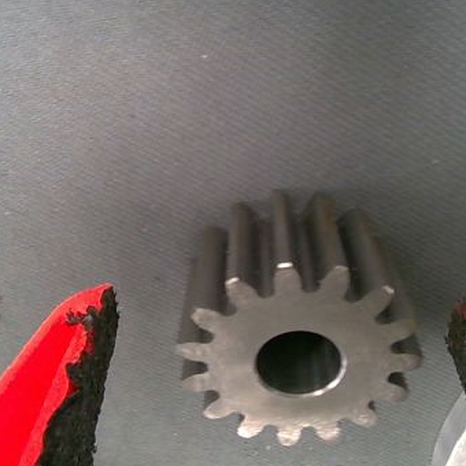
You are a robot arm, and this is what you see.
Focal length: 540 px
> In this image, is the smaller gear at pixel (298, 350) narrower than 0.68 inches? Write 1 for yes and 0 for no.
0
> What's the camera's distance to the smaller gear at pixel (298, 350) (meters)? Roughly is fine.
0.10 meters
